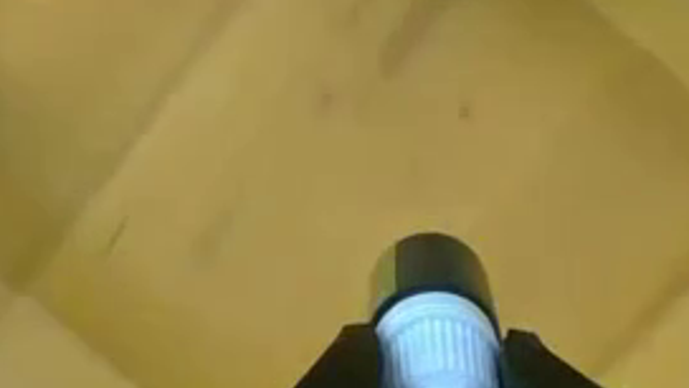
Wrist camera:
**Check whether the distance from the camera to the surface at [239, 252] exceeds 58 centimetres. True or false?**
False

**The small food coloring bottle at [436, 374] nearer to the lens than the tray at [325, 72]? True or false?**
True

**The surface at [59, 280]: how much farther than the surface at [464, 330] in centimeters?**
Approximately 14.2 centimetres

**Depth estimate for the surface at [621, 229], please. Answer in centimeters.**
Approximately 21.7 centimetres

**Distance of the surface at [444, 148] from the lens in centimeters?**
Approximately 22.1 centimetres

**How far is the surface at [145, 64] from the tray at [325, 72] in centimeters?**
Approximately 5.0 centimetres

